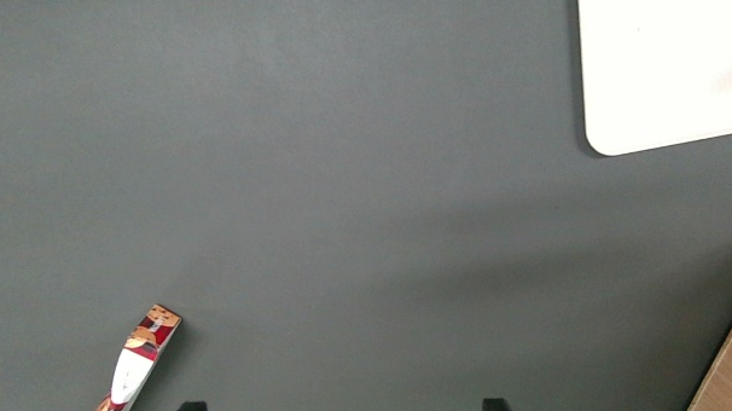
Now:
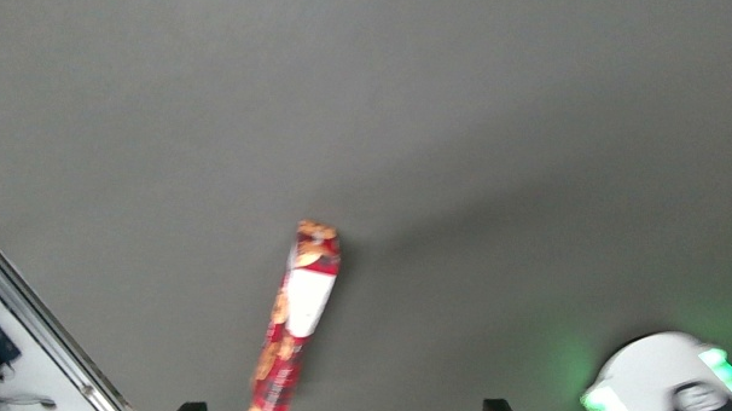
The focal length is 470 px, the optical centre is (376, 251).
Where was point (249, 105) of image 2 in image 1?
[128, 209]
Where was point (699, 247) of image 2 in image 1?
hidden
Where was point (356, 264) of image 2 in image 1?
[195, 349]
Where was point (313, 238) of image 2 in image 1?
[152, 324]
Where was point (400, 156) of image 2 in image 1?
[242, 275]
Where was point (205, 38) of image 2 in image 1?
[103, 153]
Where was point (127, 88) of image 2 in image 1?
[34, 174]
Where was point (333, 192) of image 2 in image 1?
[185, 290]
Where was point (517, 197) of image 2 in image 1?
[335, 330]
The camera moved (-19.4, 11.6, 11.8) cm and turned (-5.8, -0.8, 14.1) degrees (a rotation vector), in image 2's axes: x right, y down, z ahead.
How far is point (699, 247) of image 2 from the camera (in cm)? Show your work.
In image 1: hidden, so can't triangulate
Depth by eye ≈ 59.0 cm
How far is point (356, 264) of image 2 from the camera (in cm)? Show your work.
In image 1: (195, 349)
Lens distortion: small
Corrected for the turn = (195, 349) rotated by (5.8, 0.8, -14.1) degrees = (229, 339)
Shift in x = 229 - 356 = -127 px
Pixels from centre = 229 - 376 = -147 px
Depth = (focal length * move right - pixels from centre * move ahead) / shift = (470 * (-19.4) - (-147) * 11.8) / (-127) = (-9118 - (-1734.6)) / (-127) = -7383.4 / (-127) = 58.1 cm
